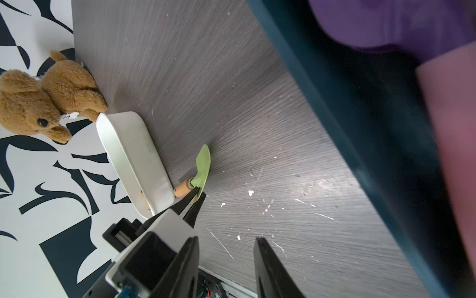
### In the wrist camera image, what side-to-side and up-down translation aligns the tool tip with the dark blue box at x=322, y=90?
right by 4.3cm / up by 7.6cm

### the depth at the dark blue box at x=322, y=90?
7.9cm

